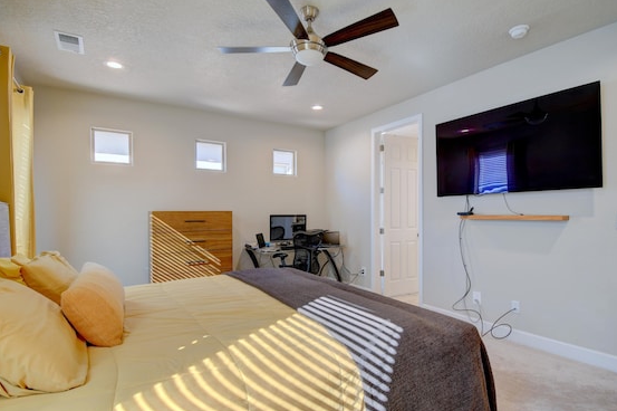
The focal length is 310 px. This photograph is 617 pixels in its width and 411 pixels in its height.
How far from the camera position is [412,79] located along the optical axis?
345cm

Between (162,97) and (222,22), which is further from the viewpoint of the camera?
(162,97)

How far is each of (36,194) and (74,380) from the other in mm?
3583

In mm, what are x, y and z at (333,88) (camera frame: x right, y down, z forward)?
(293, -1368, 3674)

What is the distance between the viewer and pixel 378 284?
4494 mm

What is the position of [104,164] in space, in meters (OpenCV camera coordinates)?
(-2.59, -0.51, 3.92)

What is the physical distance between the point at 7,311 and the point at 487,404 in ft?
6.68

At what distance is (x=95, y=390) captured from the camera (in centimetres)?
97

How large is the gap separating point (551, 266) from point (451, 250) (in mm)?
969

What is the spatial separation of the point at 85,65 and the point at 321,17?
2.43m

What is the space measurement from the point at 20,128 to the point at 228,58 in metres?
1.98

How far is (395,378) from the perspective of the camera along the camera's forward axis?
122 centimetres

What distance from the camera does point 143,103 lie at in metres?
4.16

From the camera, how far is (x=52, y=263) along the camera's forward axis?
5.46ft

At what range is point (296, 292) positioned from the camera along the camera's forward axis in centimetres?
200

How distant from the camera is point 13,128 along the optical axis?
105 inches

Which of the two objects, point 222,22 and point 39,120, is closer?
point 222,22

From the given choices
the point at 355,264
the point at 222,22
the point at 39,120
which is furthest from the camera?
the point at 355,264

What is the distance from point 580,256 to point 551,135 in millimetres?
1059

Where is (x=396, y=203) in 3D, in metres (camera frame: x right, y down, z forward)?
(1.34, -0.01, 4.65)

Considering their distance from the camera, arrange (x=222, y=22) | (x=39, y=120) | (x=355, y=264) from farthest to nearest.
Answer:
1. (x=355, y=264)
2. (x=39, y=120)
3. (x=222, y=22)

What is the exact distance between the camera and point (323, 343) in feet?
4.17

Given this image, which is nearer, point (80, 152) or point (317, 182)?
point (80, 152)
